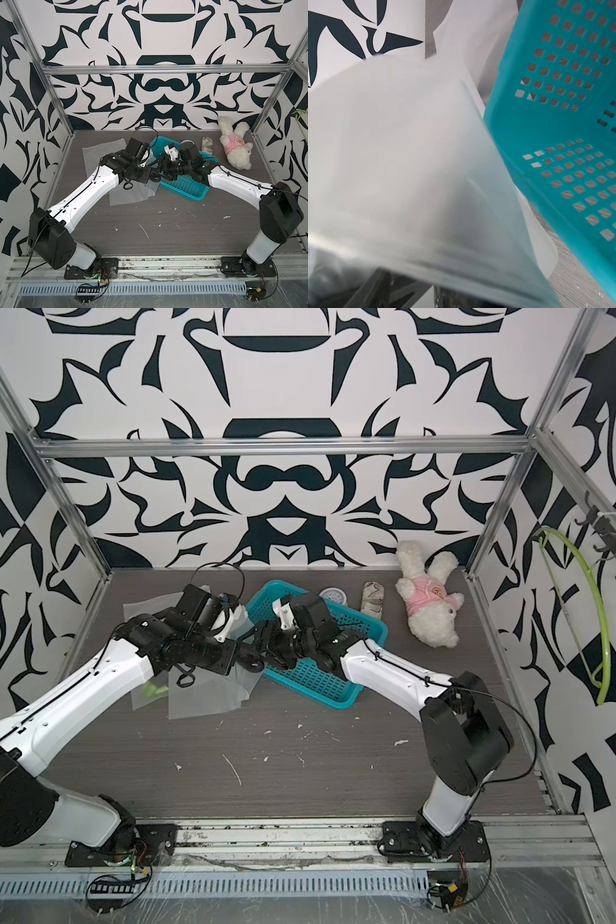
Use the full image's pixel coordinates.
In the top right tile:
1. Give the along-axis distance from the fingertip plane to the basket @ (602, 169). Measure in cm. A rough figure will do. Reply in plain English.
Moving straight along its axis, the tool tip reaches the level of the basket @ (602, 169) after 8 cm.
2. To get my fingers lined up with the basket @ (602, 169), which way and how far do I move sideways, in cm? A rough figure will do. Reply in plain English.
The horizontal offset in the image from the tool tip to the basket @ (602, 169) is 13 cm right.
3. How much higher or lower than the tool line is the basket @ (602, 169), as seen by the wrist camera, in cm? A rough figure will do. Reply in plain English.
In the tool frame, the up-or-down offset from the tool line to the basket @ (602, 169) is 1 cm up.
